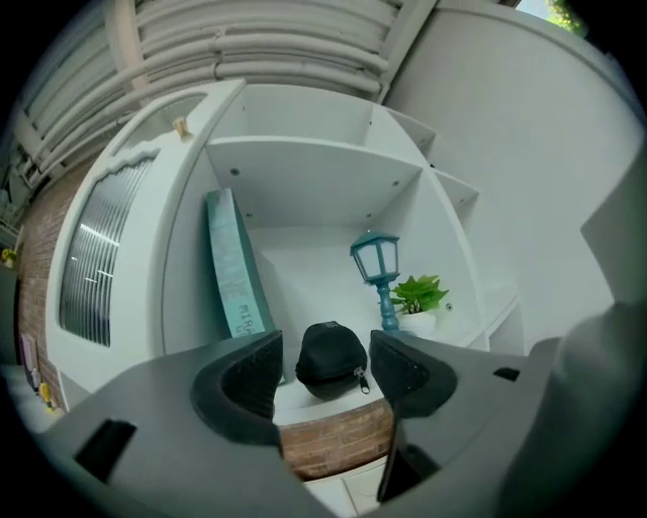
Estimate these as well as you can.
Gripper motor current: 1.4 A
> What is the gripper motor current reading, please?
1.4 A
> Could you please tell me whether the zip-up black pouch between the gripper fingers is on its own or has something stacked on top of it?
nothing on top
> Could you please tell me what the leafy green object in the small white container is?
a potted plant
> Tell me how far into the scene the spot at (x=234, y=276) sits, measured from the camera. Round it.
15 centimeters
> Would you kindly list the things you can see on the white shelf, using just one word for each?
book, lantern, plant, pouch
